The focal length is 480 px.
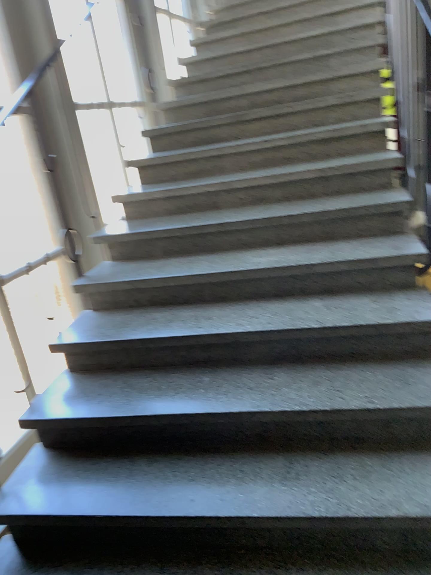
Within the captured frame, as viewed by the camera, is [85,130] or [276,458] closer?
[276,458]

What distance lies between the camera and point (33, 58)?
2.79 m

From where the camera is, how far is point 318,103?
9.69 ft

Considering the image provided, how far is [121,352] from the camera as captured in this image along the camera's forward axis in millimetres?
2037

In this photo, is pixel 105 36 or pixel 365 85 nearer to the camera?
pixel 365 85

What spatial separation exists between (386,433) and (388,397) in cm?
14

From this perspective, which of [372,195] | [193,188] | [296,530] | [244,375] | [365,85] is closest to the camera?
[296,530]

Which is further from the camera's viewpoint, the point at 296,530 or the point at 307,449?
the point at 307,449

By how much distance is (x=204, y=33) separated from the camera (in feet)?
13.5

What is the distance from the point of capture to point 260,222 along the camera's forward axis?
237 cm

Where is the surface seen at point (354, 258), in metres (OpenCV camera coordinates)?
(0.59, -0.10, 2.03)

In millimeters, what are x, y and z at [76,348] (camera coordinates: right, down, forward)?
(-599, 290, 2076)

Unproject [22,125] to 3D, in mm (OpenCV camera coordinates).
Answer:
(-1141, -923, 2848)

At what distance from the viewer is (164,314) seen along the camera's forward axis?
2188 mm

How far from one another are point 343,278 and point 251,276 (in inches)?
15.7

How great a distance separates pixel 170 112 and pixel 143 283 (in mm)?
1800

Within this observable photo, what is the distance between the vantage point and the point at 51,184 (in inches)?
116

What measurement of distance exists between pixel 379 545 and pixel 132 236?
1.80 m

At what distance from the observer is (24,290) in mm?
2600

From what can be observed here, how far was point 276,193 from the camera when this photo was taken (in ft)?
8.45

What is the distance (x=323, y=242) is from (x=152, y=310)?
866 mm

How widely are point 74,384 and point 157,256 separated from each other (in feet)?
2.69

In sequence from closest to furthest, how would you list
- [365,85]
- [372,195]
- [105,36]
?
[372,195], [365,85], [105,36]
